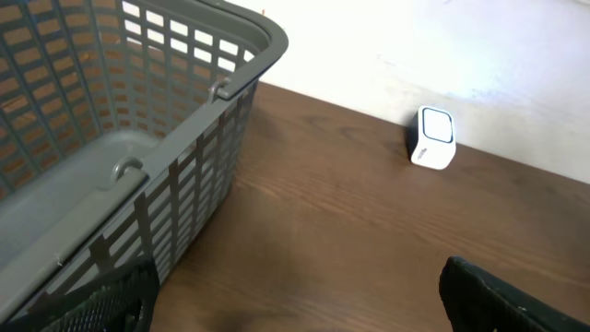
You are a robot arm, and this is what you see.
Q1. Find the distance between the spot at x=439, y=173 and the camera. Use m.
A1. That's 0.660 m.

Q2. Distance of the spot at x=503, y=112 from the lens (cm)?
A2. Its depth is about 69.0 cm.

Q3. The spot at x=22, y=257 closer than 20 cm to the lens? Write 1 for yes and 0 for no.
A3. 1

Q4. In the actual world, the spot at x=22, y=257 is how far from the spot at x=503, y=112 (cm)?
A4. ~83.7 cm

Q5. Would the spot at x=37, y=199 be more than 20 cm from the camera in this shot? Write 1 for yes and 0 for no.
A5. 1

